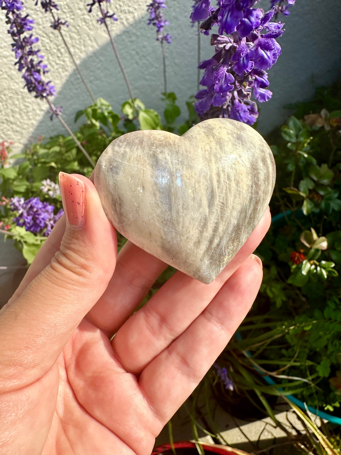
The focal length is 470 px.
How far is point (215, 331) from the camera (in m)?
0.195
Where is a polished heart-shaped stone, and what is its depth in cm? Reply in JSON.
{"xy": [187, 192], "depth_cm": 16.0}
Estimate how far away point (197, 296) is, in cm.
19.4
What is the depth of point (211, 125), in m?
0.166
